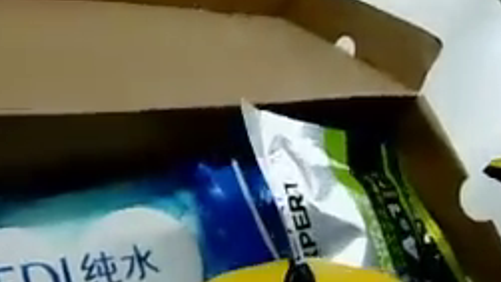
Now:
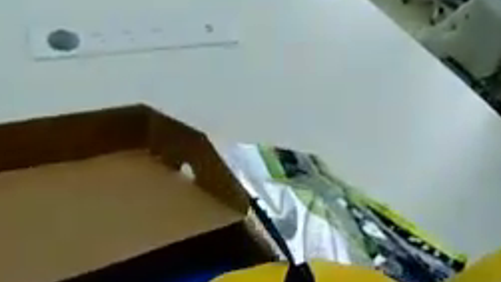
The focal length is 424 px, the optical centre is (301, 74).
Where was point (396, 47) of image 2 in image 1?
[491, 9]
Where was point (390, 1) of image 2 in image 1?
out of view
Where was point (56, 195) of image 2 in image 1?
[205, 34]
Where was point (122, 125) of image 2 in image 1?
out of view
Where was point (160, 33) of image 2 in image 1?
out of view
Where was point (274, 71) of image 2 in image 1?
out of view
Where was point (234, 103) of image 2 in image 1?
hidden
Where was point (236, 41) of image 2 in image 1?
out of view
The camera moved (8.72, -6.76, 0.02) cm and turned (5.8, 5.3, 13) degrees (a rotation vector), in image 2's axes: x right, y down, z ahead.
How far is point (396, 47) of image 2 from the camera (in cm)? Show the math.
In image 1: (491, 9)
Lens distortion: too large to triangulate
Estimated depth ≈ 81.2 cm
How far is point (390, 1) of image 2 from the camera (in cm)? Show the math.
In image 1: out of view, so can't triangulate
Estimated depth ≈ 376.0 cm
